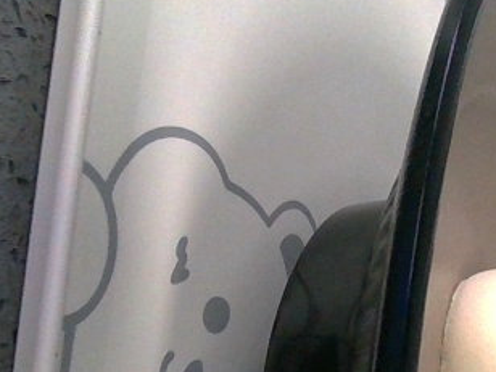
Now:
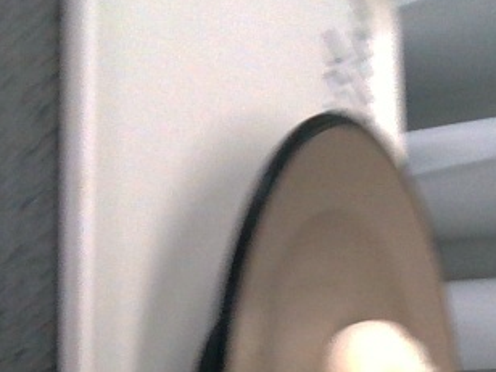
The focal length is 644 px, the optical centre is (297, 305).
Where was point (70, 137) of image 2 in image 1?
out of view
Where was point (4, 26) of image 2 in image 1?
out of view
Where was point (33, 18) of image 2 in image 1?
out of view
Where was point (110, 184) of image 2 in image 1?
out of view
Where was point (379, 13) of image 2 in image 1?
out of view
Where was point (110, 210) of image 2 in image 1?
out of view
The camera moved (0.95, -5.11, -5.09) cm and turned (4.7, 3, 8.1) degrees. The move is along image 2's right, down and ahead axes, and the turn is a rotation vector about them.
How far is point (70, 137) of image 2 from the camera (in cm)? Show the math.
In image 1: out of view, so can't triangulate
Estimated depth ≈ 17.1 cm
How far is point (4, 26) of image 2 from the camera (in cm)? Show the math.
In image 1: out of view, so can't triangulate
Estimated depth ≈ 15.9 cm
